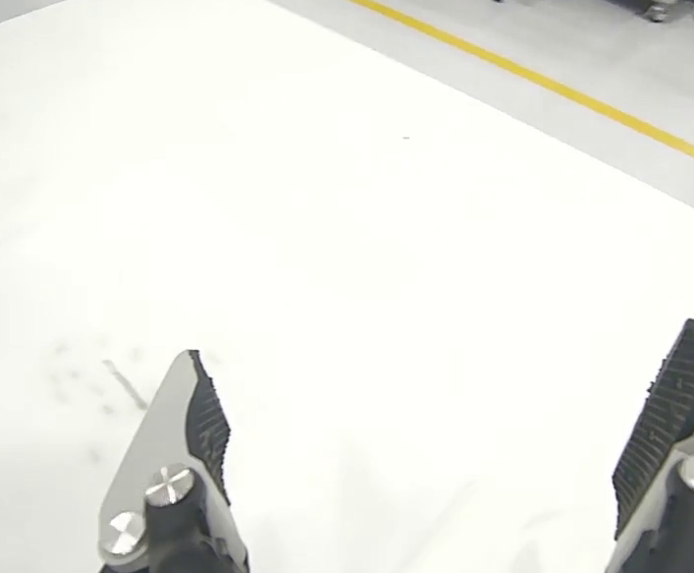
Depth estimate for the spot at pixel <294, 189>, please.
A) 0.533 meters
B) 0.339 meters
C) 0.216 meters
B

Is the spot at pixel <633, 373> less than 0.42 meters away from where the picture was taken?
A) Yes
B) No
A

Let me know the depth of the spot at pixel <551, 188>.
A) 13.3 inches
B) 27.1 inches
A

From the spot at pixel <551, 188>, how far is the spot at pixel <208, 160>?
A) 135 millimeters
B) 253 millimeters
B

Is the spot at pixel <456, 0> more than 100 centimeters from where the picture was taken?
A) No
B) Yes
B

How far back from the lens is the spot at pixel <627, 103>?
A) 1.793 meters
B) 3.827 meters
A

